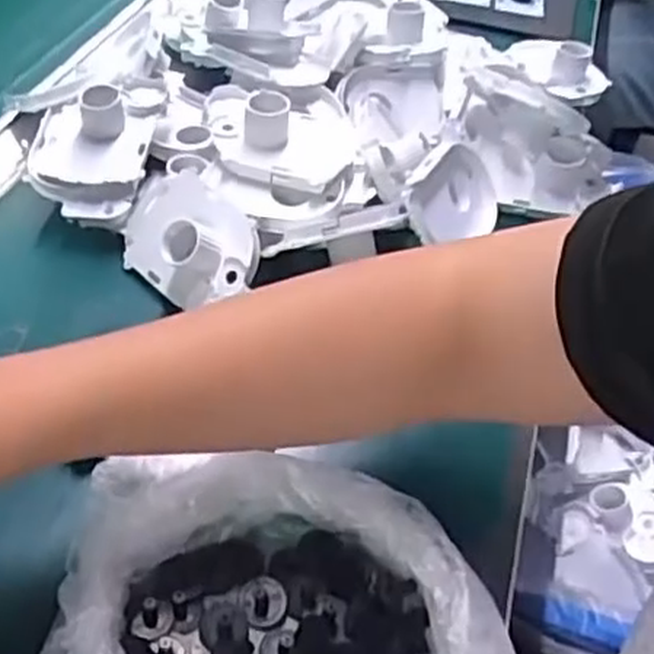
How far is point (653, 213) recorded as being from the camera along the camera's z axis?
12.01 inches

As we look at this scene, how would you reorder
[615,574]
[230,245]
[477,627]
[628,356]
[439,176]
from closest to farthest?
1. [628,356]
2. [477,627]
3. [230,245]
4. [439,176]
5. [615,574]

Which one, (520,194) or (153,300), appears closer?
(153,300)

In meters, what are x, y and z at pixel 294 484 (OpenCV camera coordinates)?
(-0.015, 0.069, 0.384)

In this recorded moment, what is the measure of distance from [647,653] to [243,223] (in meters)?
0.280

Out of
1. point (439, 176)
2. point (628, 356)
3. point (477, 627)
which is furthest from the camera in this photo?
point (439, 176)

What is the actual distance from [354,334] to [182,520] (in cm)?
10.6

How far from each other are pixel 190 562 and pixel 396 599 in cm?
8.9

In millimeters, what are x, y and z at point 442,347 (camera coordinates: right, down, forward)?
(45, 8, 349)

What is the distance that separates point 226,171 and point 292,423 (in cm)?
20.5

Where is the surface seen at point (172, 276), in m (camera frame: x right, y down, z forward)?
(-0.086, -0.028, 0.468)

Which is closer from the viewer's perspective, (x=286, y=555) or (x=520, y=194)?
(x=286, y=555)

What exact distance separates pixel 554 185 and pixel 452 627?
0.327 m

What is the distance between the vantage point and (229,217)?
0.468 metres

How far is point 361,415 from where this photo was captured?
0.358 meters

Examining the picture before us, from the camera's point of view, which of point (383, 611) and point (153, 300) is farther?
point (153, 300)

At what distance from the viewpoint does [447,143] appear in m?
0.540

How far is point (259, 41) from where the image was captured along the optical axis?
1.916ft

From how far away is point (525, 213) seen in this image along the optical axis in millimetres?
574

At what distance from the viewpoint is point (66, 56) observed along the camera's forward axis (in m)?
0.721

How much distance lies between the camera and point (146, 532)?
0.351 meters

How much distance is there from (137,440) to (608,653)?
14.16 inches

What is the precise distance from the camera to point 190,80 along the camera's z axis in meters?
0.613
